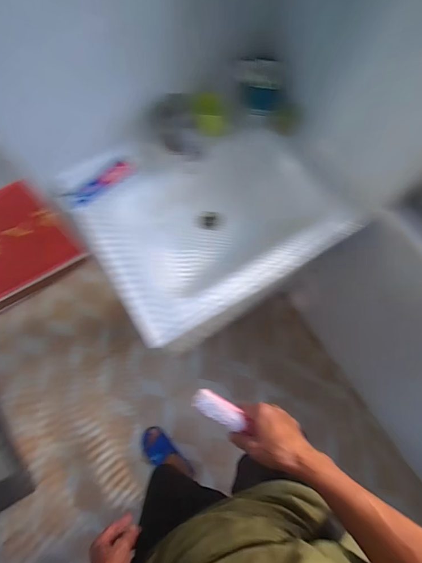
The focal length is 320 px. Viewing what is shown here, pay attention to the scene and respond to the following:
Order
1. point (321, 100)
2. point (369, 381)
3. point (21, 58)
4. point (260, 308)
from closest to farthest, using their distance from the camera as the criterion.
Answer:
point (21, 58)
point (321, 100)
point (369, 381)
point (260, 308)

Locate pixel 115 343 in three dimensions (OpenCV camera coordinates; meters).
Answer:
(-0.399, 0.259, 1.330)

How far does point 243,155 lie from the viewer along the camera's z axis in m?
0.859

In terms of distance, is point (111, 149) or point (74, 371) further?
point (74, 371)

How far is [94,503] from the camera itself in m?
1.177

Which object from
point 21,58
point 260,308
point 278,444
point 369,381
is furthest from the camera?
point 260,308

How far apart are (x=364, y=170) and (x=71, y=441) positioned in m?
1.368

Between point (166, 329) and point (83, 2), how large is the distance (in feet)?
2.249

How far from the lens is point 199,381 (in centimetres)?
136.6

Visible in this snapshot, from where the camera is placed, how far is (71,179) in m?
0.743

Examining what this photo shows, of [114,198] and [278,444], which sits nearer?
[278,444]

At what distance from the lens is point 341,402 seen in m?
1.306

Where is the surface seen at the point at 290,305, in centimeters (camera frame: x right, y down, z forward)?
(34.0, 10.4, 137.3)

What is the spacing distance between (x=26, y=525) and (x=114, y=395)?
51.5 cm

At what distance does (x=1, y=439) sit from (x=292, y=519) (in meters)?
1.250

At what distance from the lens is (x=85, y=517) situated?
1164 millimetres

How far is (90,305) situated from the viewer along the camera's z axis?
1.358 metres

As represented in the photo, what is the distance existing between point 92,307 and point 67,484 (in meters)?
0.670

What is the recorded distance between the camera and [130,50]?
73.3 centimetres

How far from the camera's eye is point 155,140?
2.439 ft

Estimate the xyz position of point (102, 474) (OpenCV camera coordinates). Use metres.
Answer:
(-0.411, 0.733, 1.213)

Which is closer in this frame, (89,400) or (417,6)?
(417,6)

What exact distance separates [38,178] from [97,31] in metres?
0.341
